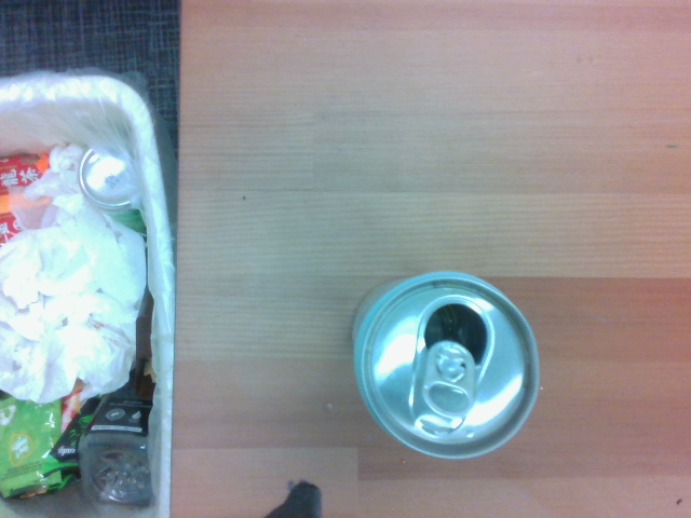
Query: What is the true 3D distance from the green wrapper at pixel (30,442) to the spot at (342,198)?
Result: Close to 12.6 inches.
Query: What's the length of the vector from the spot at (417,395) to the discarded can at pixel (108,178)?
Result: Looks like 13.1 inches.
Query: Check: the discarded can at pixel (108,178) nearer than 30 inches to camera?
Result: yes
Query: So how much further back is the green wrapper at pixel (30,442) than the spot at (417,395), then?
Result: Something like 11.4 inches.
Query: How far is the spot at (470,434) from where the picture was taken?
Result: Looks like 7.7 inches.
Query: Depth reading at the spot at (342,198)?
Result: It's 13.5 inches away.
